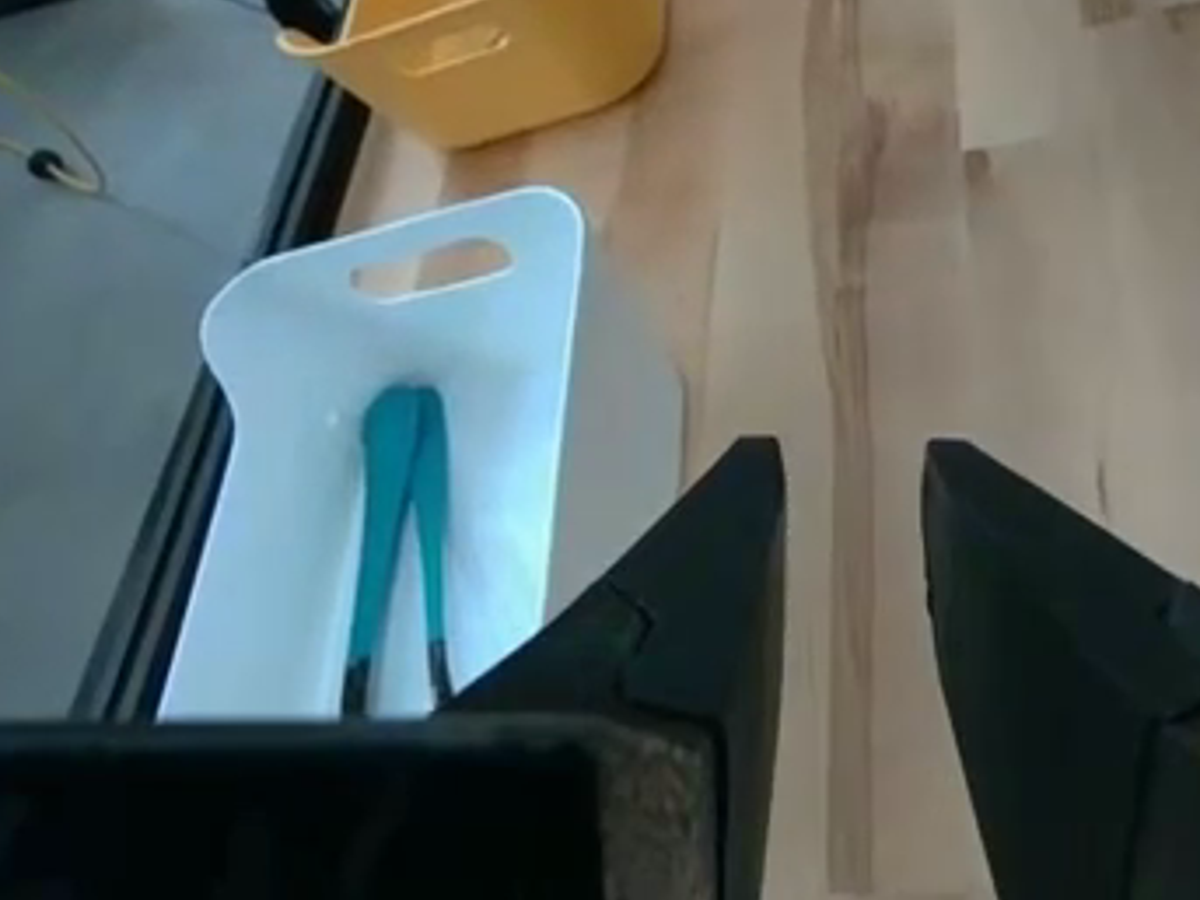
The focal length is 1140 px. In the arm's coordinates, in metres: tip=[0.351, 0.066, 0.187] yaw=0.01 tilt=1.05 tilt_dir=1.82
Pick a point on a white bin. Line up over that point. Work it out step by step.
White bin: pixel (526, 341)
Spot straight below the gripper: (1131, 864)
Error right in the image ~ -0.161 m
Error up in the image ~ 0.166 m
Image right, in the arm's axes = (cos(yaw), sin(yaw)) = (cos(0.01), sin(0.01)) = (1.000, 0.010)
Image up, in the arm's axes = (-sin(yaw), cos(yaw)) = (-0.010, 1.000)
Move = error right * image right + error up * image up = -0.161 * (1.000, 0.010) + 0.166 * (-0.010, 1.000) = (-0.163, 0.164) m
New position = tip + move = (0.351, 0.066) + (-0.163, 0.164) = (0.188, 0.230) m
Length of the move = sqrt((-0.163)**2 + 0.164**2) = 0.231 m
Lined up before the move (within 0.02 m)? 0.231 >= 0.02, so no
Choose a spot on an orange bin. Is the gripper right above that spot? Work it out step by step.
Orange bin: pixel (481, 50)
Spot straight below the gripper: (1131, 864)
Error right in the image ~ -0.171 m
Error up in the image ~ 0.272 m
Image right, in the arm's axes = (cos(yaw), sin(yaw)) = (cos(0.01), sin(0.01)) = (1.000, 0.010)
Image up, in the arm's axes = (-sin(yaw), cos(yaw)) = (-0.010, 1.000)
Move = error right * image right + error up * image up = -0.171 * (1.000, 0.010) + 0.272 * (-0.010, 1.000) = (-0.174, 0.270) m
New position = tip + move = (0.351, 0.066) + (-0.174, 0.270) = (0.177, 0.336) m
Length of the move = sqrt((-0.174)**2 + 0.270**2) = 0.321 m
Lined up (within 0.02 m)? 0.321 >= 0.02, so no
